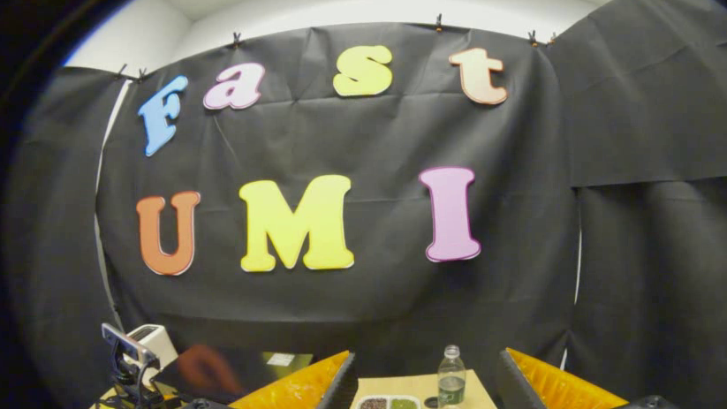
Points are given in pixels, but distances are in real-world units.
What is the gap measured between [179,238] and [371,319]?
65.1cm

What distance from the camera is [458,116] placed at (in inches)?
30.75

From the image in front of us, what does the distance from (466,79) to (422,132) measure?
27.8 centimetres

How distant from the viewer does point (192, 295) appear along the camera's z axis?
69.2 cm

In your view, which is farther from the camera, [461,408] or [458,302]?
[458,302]

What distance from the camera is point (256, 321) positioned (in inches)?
27.27

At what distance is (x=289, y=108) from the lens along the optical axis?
82.4 centimetres

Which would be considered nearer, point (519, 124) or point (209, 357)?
point (209, 357)

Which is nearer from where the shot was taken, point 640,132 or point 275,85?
point 640,132

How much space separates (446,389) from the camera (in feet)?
1.534

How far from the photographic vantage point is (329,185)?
775 millimetres

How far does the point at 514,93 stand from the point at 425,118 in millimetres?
332

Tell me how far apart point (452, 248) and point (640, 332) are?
0.594 meters

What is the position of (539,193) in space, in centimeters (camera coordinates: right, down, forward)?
(51.5, -5.6, 72.6)

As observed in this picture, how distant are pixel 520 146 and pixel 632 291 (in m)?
0.581

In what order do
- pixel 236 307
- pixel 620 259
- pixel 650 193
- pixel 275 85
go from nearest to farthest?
pixel 650 193 → pixel 620 259 → pixel 236 307 → pixel 275 85

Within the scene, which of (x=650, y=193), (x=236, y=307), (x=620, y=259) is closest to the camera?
(x=650, y=193)

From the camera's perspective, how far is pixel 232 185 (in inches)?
30.67

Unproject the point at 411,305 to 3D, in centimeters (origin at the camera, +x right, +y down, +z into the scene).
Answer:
(12.3, 30.7, 70.9)

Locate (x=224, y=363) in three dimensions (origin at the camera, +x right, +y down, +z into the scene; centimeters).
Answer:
(-33.9, 37.5, 48.4)

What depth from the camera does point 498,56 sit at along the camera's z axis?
80.9 centimetres

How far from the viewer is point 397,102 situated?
81.3 centimetres

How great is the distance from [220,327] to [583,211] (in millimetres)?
1155
